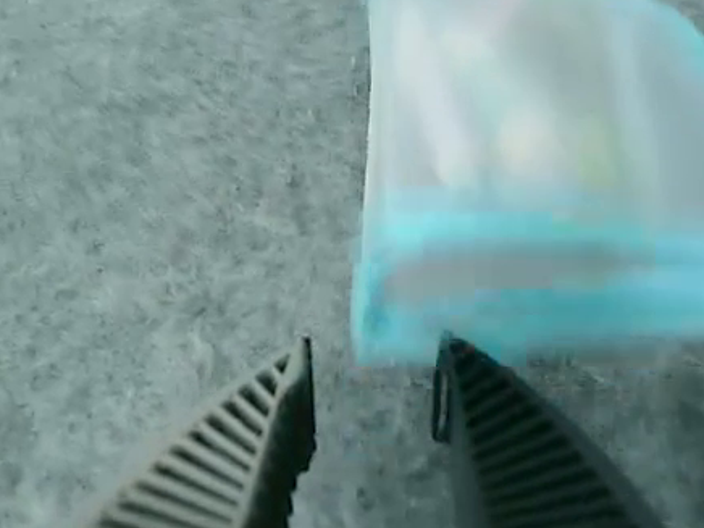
Query: Tell me the depth offset from the pouch at column 575, row 173 to point column 136, row 94.
Result: About 5.8 cm.
Query: Tell which is farther away: point column 146, row 431 or point column 360, row 13.
Result: Point column 360, row 13.
Query: the depth at point column 68, row 209?
Result: About 24.1 cm.
Query: Who's closer to the camera, point column 49, row 71 or point column 428, row 364?
Result: Point column 428, row 364.
Query: Where along the depth axis is point column 139, row 213, counting from the camera?
Result: About 23.8 cm.
